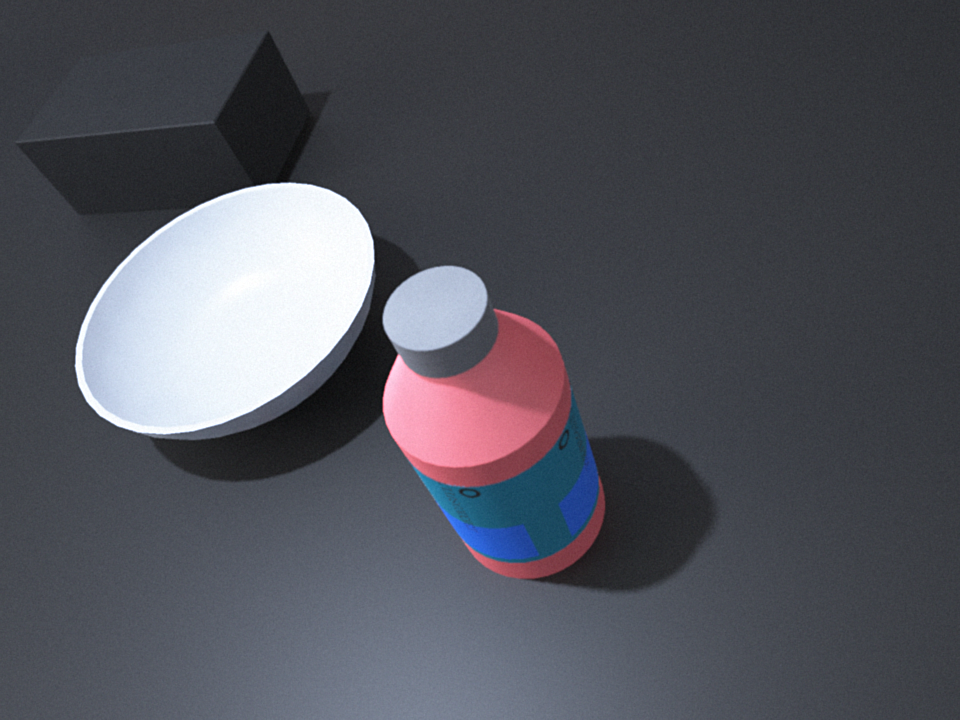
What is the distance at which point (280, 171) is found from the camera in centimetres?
49.7

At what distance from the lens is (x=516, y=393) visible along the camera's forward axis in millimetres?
230

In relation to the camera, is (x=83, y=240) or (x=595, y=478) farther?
(x=83, y=240)

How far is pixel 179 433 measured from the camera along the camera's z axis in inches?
13.11

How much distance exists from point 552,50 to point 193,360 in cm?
28.4

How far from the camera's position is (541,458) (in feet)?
0.797

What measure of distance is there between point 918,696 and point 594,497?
115 millimetres

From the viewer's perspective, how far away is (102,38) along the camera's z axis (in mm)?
685

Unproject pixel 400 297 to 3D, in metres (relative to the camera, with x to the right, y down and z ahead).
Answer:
(-0.022, -0.018, 0.227)

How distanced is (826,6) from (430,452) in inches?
14.81

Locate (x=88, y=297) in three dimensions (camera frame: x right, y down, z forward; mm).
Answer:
(-231, -37, 475)

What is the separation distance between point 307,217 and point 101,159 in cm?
15.7

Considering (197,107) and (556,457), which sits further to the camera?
(197,107)

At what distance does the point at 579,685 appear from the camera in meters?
0.273

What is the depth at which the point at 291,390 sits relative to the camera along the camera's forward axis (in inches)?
13.11

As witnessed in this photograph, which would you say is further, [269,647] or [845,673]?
[269,647]

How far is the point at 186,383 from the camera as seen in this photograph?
402 mm
